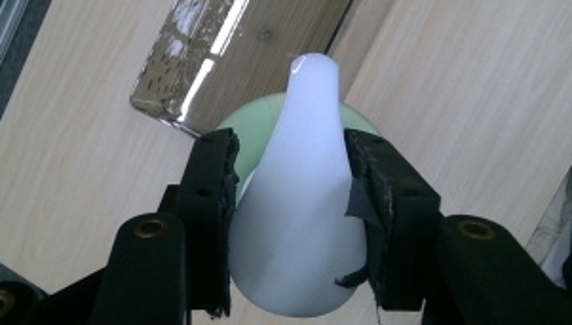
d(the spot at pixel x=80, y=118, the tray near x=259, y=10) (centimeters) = 25.2
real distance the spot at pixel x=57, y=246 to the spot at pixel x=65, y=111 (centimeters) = 16.8
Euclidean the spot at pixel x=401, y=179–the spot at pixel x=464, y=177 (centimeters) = 39.1
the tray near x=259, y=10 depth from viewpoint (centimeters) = 45.2
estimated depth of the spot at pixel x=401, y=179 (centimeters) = 8.7
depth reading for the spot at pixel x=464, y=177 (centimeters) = 44.3
